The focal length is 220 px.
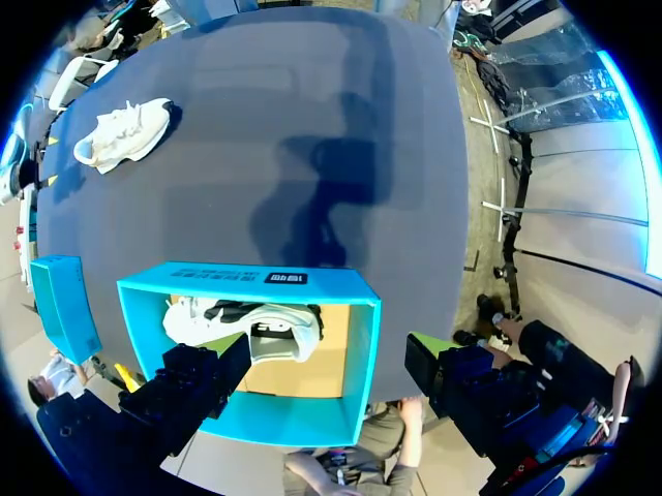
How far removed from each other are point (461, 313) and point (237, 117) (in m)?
1.649

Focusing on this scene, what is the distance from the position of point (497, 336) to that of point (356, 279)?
6.241ft

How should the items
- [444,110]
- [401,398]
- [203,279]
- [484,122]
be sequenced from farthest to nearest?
[484,122], [401,398], [444,110], [203,279]

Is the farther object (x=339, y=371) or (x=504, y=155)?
(x=504, y=155)

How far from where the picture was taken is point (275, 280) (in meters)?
0.282

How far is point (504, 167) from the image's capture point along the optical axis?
3.850ft

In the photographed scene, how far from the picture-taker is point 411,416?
64.9 cm

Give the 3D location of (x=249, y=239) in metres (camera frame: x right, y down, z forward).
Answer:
(-0.134, -0.023, 0.350)

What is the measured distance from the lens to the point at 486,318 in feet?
4.321

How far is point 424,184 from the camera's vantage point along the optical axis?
0.360m

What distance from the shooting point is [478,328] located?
4.456 feet

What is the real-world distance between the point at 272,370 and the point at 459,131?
0.629m

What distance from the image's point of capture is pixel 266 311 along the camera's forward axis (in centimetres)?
29.1

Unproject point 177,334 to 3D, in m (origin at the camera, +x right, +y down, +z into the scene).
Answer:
(-0.265, 0.142, 0.294)

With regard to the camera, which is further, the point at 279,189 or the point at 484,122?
the point at 484,122

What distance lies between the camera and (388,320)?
1.291 feet

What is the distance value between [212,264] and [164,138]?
11.17 inches
